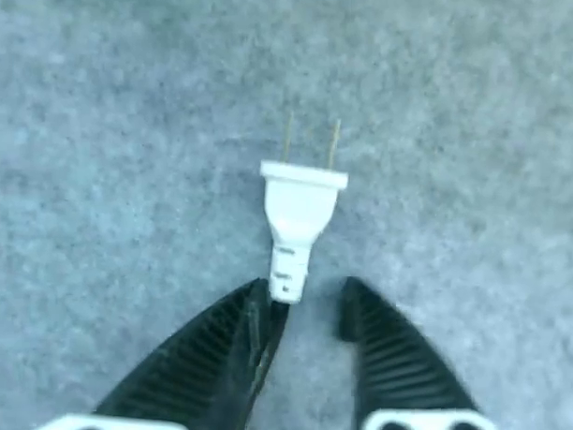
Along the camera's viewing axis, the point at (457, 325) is 12.4 cm out.
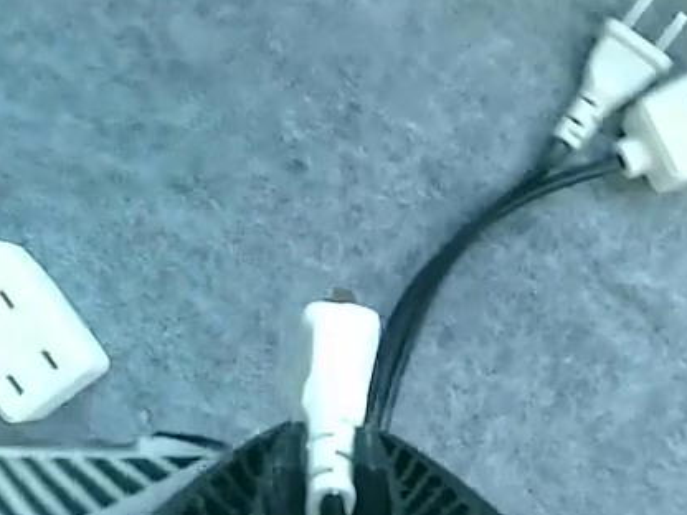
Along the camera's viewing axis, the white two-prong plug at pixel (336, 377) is 13.7 cm out.
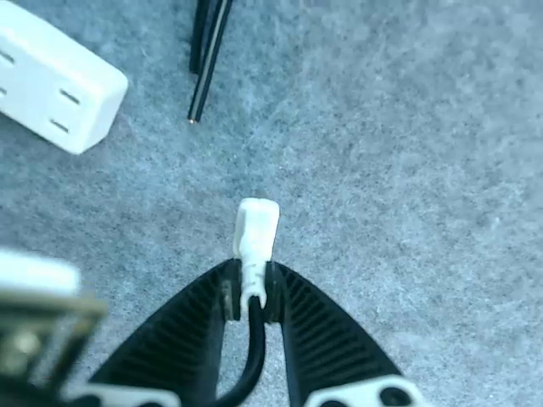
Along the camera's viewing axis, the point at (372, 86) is 14.4 cm out.
